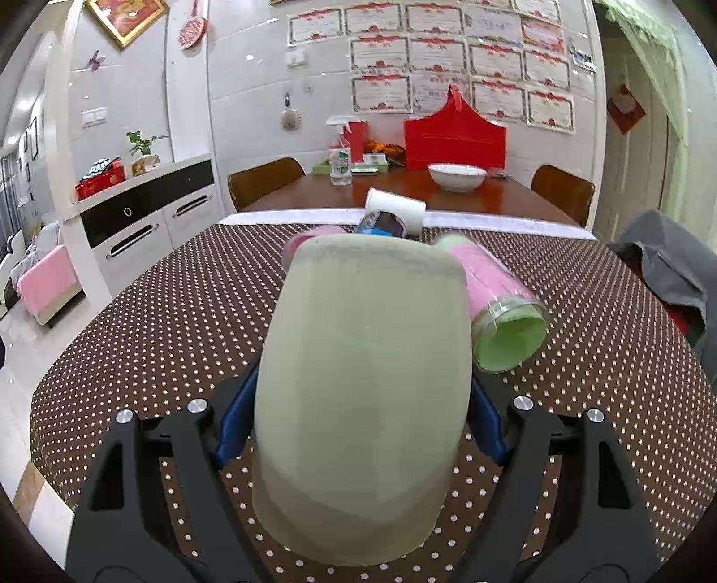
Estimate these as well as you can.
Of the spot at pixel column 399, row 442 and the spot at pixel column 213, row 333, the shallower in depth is the spot at pixel column 399, row 442.
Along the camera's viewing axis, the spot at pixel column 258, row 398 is 77 millimetres out.
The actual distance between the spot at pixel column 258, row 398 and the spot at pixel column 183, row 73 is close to 1922 millimetres.
